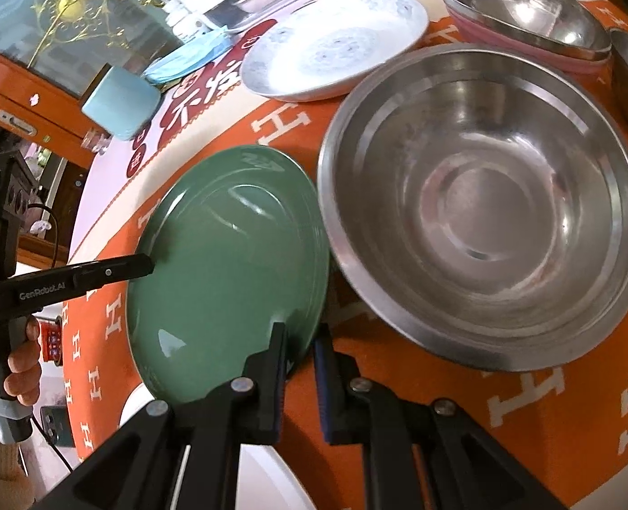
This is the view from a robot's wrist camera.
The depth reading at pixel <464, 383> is 107 mm.
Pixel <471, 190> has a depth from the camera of 129 mm.
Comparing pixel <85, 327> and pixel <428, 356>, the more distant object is pixel <85, 327>.
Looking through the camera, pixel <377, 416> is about 64 mm away.
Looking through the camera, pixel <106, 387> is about 231 mm away.
